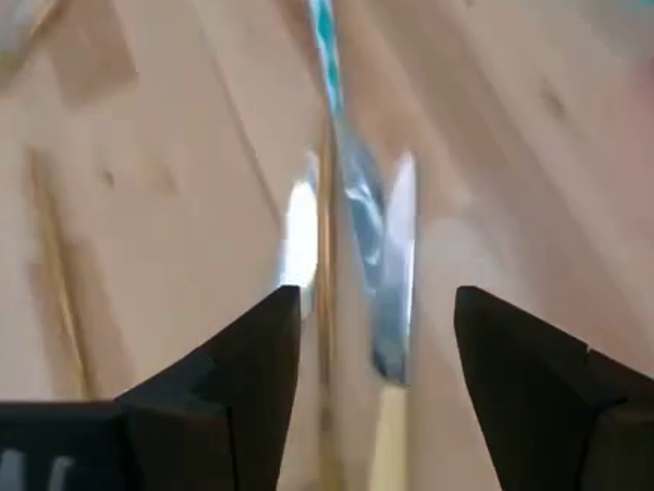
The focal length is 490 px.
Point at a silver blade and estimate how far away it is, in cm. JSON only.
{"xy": [392, 303], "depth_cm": 22.3}
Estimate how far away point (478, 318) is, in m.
0.091
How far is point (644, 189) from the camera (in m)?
0.226
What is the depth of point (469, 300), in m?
0.099
